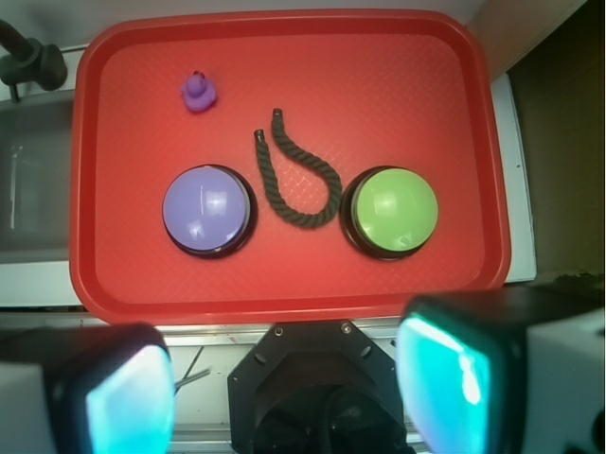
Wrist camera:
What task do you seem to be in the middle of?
Unclear; perhaps handling small items
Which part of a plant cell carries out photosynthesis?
The chloroplast
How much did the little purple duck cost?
Can't tell from a photo
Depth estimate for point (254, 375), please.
Point (254, 375) sits about 257 mm away.
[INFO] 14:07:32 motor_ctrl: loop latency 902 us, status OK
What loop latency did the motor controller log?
902 us
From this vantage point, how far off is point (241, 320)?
277 mm.
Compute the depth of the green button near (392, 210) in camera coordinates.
About 262 mm.
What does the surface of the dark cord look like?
Twisted, like rope
